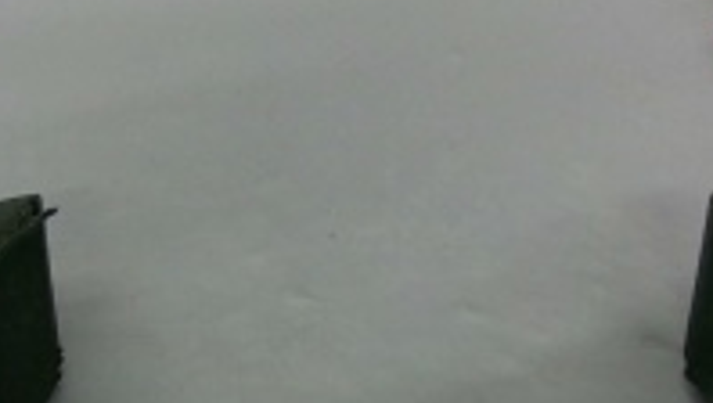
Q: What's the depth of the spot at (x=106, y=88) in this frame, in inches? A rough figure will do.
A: 5
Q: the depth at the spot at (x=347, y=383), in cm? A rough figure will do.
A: 10
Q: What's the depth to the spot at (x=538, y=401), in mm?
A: 101
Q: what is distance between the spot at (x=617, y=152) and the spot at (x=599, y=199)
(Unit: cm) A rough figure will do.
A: 1
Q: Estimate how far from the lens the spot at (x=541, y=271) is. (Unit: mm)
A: 110
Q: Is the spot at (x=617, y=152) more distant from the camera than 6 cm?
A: Yep
